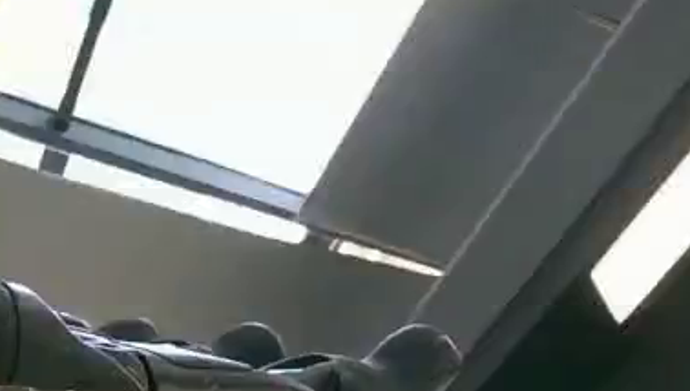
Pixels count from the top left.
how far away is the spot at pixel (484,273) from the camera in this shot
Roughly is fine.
355 cm
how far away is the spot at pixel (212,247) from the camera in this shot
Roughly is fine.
329 cm
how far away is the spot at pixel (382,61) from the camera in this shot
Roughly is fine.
306 cm
